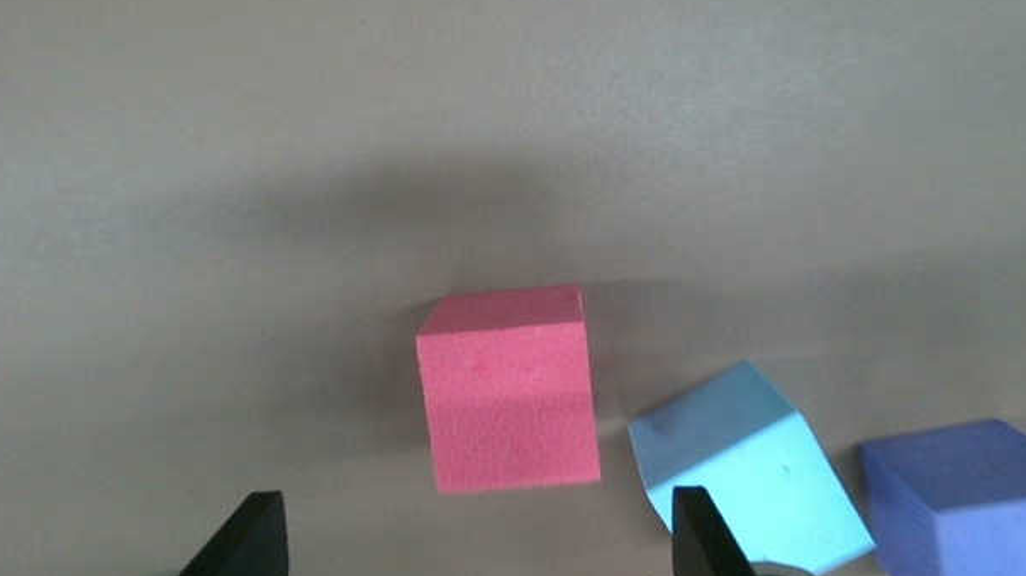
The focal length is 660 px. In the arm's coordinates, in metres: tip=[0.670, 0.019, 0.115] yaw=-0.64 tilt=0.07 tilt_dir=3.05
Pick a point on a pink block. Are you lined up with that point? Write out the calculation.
Pink block: pixel (502, 356)
Spot straight below the gripper: (502, 403)
Gap right in the picture ≈ 0.001 m
Gap up in the picture ≈ 0.017 m
Picture right, in the arm's axes = (cos(yaw), sin(yaw)) = (cos(-0.64), sin(-0.64)) = (0.802, -0.597)
Picture up, in the arm's axes = (-sin(yaw), cos(yaw)) = (0.597, 0.802)
Move = gap right * picture right + gap up * picture up = 0.001 * (0.802, -0.597) + 0.017 * (0.597, 0.802) = (0.011, 0.013) m
New position = tip + move = (0.670, 0.019) + (0.011, 0.013) = (0.681, 0.032) m
Length of the move = sqrt(0.011^2 + 0.013^2) = 0.017 m
Lined up (within 0.02 m)? 0.017 < 0.02, so yes
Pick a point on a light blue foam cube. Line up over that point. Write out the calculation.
Light blue foam cube: pixel (731, 437)
Spot straight below the gripper: (502, 403)
Gap right in the picture ≈ 0.083 m
Gap up in the picture ≈ -0.016 m
Picture right, in the arm's axes = (cos(yaw), sin(yaw)) = (cos(-0.64), sin(-0.64)) = (0.802, -0.597)
Picture up, in the arm's axes = (-sin(yaw), cos(yaw)) = (0.597, 0.802)
Move = gap right * picture right + gap up * picture up = 0.083 * (0.802, -0.597) + (-0.016) * (0.597, 0.802) = (0.057, -0.062) m
New position = tip + move = (0.670, 0.019) + (0.057, -0.062) = (0.727, -0.043) m
Length of the move = sqrt(0.057^2 + (-0.062)^2) = 0.084 m
Lined up before moving (within 0.02 m)? 0.084 >= 0.02, so no
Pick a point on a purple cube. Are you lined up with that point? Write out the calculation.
Purple cube: pixel (965, 497)
Spot straight below the gripper: (502, 403)
Gap right in the picture ≈ 0.167 m
Gap up in the picture ≈ -0.037 m
Picture right, in the arm's axes = (cos(yaw), sin(yaw)) = (cos(-0.64), sin(-0.64)) = (0.802, -0.597)
Picture up, in the arm's axes = (-sin(yaw), cos(yaw)) = (0.597, 0.802)
Move = gap right * picture right + gap up * picture up = 0.167 * (0.802, -0.597) + (-0.037) * (0.597, 0.802) = (0.112, -0.129) m
New position = tip + move = (0.670, 0.019) + (0.112, -0.129) = (0.782, -0.110) m
Length of the move = sqrt(0.112^2 + (-0.129)^2) = 0.171 m
Lined up (within 0.02 m)? 0.171 >= 0.02, so no
